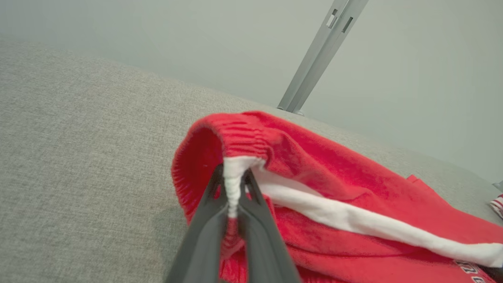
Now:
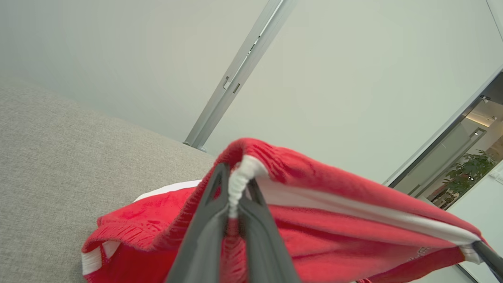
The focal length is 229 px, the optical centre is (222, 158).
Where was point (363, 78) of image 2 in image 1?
out of view
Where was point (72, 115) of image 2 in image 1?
[154, 91]
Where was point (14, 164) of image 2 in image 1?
[82, 183]
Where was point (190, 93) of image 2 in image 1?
[285, 41]
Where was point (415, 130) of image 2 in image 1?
out of view
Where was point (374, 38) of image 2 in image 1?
out of view
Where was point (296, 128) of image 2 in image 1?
[437, 70]
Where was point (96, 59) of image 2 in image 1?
[171, 20]
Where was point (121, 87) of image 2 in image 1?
[201, 50]
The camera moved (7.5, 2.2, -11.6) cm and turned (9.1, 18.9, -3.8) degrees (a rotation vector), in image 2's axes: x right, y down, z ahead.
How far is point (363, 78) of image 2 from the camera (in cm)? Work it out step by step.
In image 1: out of view, so can't triangulate
Depth by eye ≈ 84.5 cm
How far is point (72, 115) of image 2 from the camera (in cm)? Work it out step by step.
In image 1: (154, 91)
Lens distortion: small
With the camera's turn undone = (154, 91) rotated by (-9.1, -18.9, 3.8) degrees = (68, 114)
Parallax in x = 68 − 72 = -4 px, too small to triangulate
Depth by eye ≈ 34.2 cm
